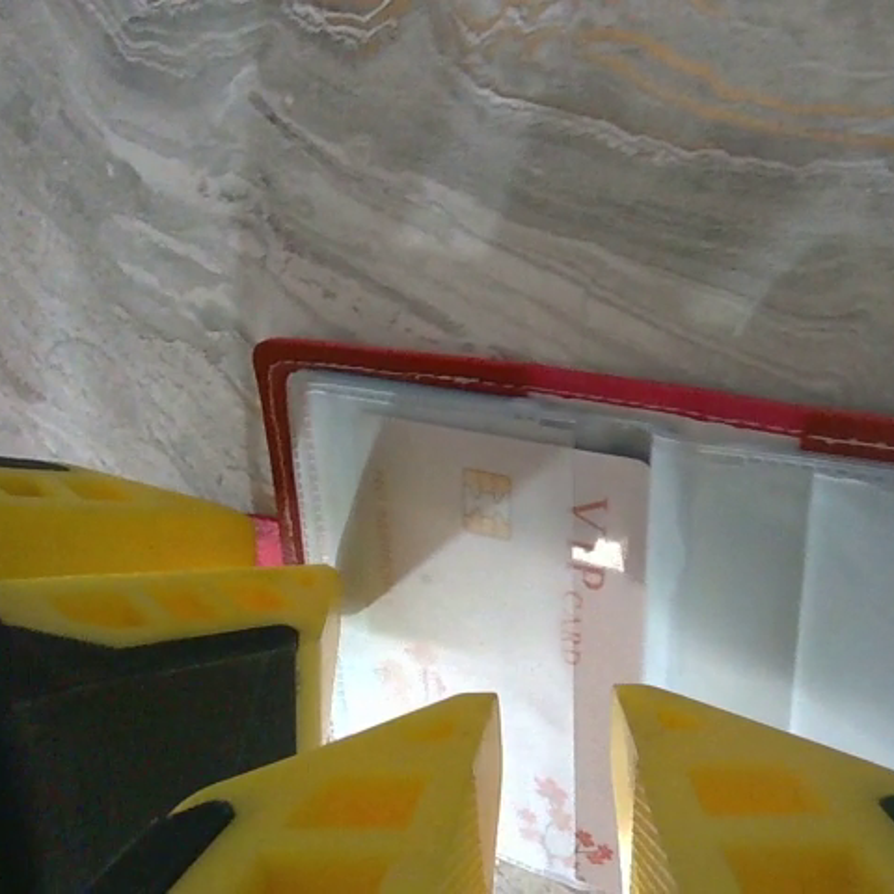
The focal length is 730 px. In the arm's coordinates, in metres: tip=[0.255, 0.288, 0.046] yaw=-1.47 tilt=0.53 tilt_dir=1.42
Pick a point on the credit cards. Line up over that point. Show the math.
Credit cards: at (490, 578)
Spot straight below the gripper: (635, 627)
Offset right in the picture ≈ -0.020 m
Offset up in the picture ≈ 0.008 m
Picture right, in the arm's axes = (cos(yaw), sin(yaw)) = (cos(-1.47), sin(-1.47)) = (0.101, -0.995)
Picture up, in the arm's axes = (-sin(yaw), cos(yaw)) = (0.995, 0.101)
Move = offset right · picture right + offset up · picture up = -0.020 · (0.101, -0.995) + 0.008 · (0.995, 0.101) = (0.006, 0.021) m
Target = tip + move = (0.255, 0.288) + (0.006, 0.021) = (0.261, 0.309) m
Length of the move = √(0.006² + 0.021²) = 0.022 m
Lined up already (within 0.02 m)? 0.022 ≥ 0.02, so no
